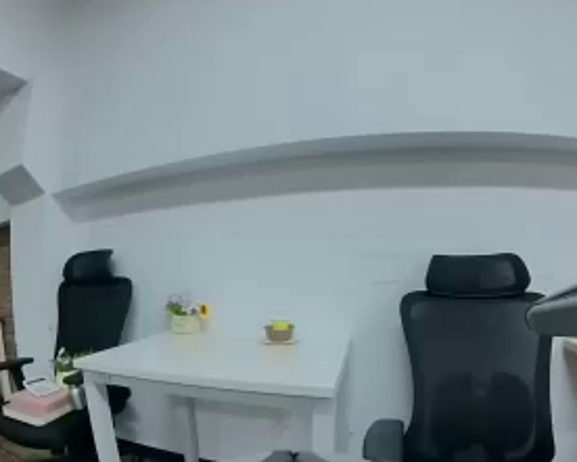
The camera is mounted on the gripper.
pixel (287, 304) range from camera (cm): 125
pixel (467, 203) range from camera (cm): 112
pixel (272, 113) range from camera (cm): 120
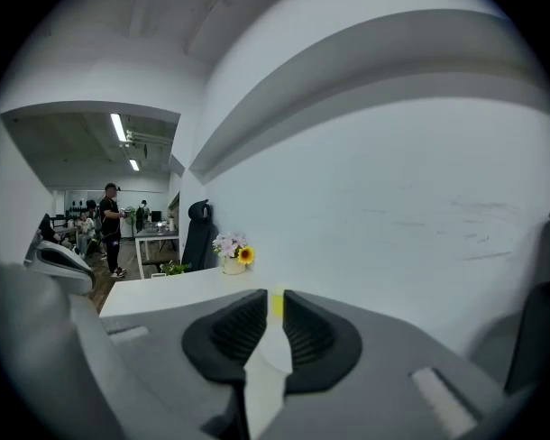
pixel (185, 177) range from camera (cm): 115
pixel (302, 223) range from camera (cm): 43
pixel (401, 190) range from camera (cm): 23
